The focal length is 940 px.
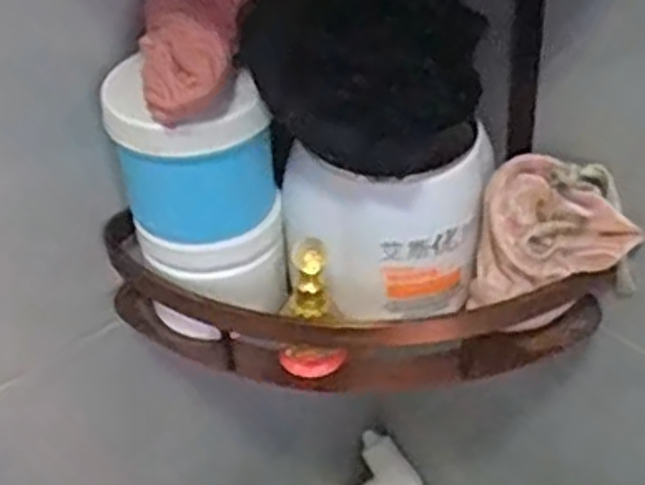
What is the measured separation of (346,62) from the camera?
0.472 m

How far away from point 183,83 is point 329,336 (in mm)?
164

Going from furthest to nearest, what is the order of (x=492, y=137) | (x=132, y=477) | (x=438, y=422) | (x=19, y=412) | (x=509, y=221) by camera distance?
1. (x=438, y=422)
2. (x=132, y=477)
3. (x=19, y=412)
4. (x=492, y=137)
5. (x=509, y=221)

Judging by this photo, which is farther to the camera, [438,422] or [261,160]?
[438,422]

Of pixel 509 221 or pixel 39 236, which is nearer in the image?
pixel 509 221

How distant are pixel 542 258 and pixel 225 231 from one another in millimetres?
172

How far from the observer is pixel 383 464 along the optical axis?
2.862ft

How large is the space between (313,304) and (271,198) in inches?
2.60

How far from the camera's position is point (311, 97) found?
18.92 inches

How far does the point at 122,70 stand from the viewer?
0.472 metres

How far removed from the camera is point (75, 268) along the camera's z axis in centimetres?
57.6

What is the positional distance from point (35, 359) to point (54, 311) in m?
0.034

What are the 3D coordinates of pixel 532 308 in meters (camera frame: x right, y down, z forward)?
(0.114, 0.036, 0.509)

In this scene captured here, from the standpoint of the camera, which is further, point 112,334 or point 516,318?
point 112,334

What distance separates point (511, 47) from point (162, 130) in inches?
7.90

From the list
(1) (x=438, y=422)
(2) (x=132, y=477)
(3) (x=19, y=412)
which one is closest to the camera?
(3) (x=19, y=412)

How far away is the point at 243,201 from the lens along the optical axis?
519 millimetres

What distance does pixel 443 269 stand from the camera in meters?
0.511

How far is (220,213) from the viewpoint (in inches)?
20.43

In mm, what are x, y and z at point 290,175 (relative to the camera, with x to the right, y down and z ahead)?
(-18, -37, 517)

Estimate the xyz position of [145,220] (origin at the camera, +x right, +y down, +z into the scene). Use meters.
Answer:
(-0.097, -0.012, 0.513)

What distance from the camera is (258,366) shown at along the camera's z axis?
0.522m

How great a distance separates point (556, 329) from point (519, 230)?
0.078 meters
